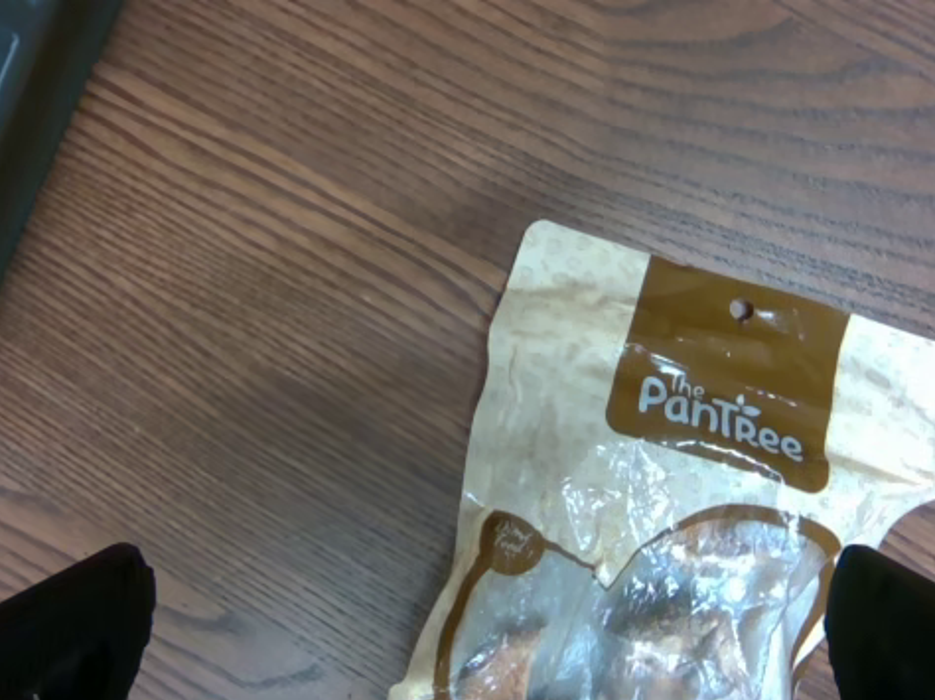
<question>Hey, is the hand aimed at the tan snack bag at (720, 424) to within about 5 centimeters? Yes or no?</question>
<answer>No.</answer>
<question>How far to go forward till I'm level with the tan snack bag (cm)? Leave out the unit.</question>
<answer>9.8</answer>
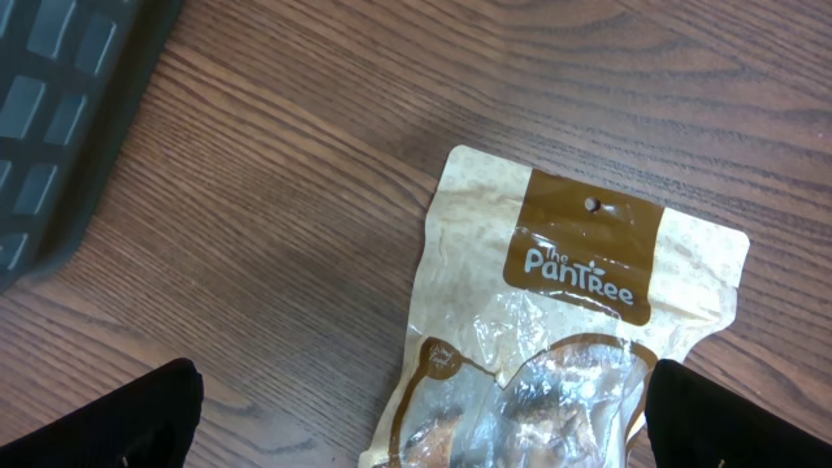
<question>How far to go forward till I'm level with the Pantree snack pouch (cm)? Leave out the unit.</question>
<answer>9.7</answer>
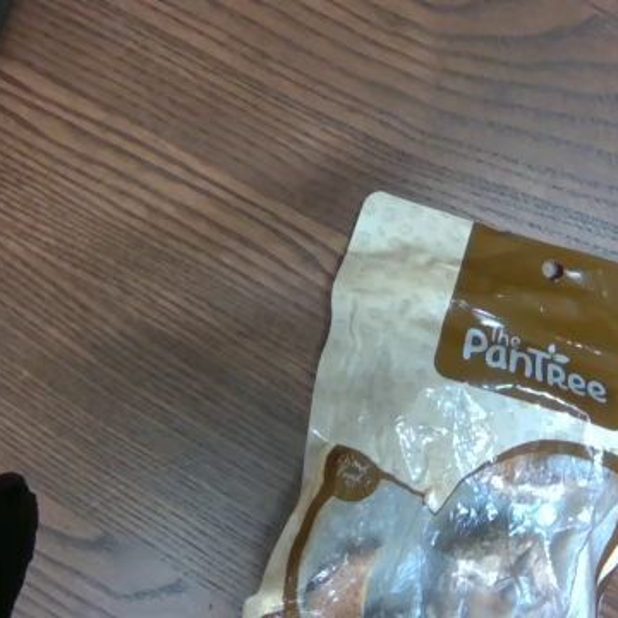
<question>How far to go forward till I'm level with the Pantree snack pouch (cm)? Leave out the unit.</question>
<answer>9.6</answer>
